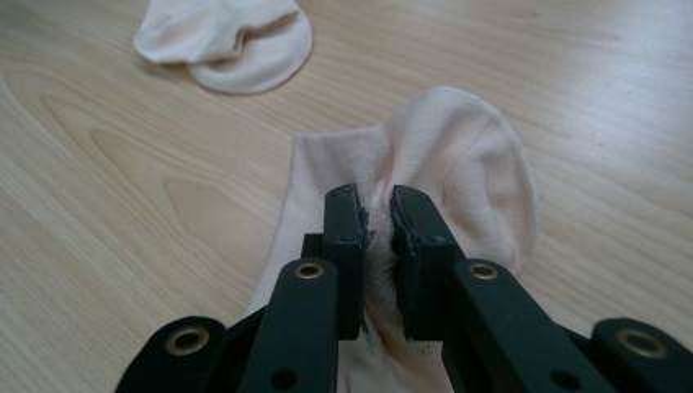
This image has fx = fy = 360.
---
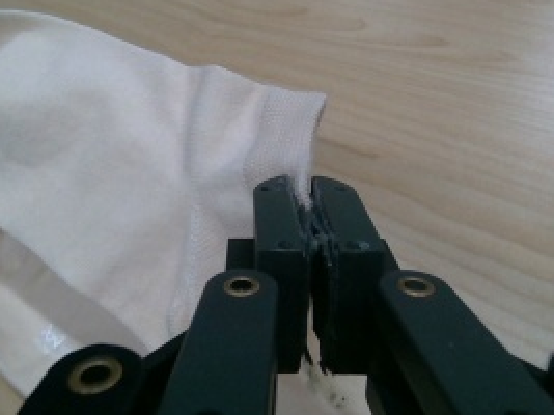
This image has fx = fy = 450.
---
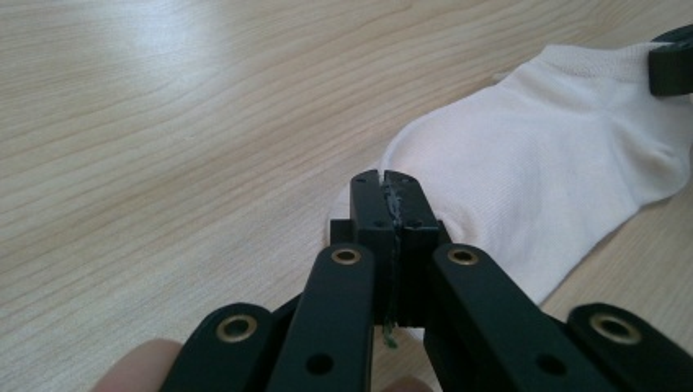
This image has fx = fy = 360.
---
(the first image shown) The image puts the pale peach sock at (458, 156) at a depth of 122 millimeters.
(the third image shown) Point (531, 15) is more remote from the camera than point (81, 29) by 83 millimeters.
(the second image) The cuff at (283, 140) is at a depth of 118 millimeters.
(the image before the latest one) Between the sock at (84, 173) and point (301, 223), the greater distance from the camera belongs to the sock at (84, 173).
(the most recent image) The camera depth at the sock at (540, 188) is 144 millimeters.
